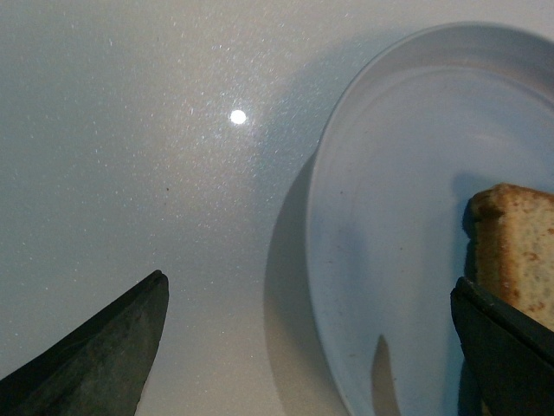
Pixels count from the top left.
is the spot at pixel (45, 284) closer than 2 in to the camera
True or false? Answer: False.
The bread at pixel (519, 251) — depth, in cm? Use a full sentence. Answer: The range from the camera to the bread at pixel (519, 251) is 13.2 cm.
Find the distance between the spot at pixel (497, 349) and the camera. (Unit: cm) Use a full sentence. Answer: From the viewpoint of this photo, the spot at pixel (497, 349) is 8.2 cm away.
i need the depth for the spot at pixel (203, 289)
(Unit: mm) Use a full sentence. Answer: The spot at pixel (203, 289) sits 132 mm from the camera.
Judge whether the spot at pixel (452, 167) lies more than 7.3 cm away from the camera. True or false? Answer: True.
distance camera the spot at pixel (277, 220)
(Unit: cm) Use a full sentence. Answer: From the viewpoint of this photo, the spot at pixel (277, 220) is 14.3 cm away.
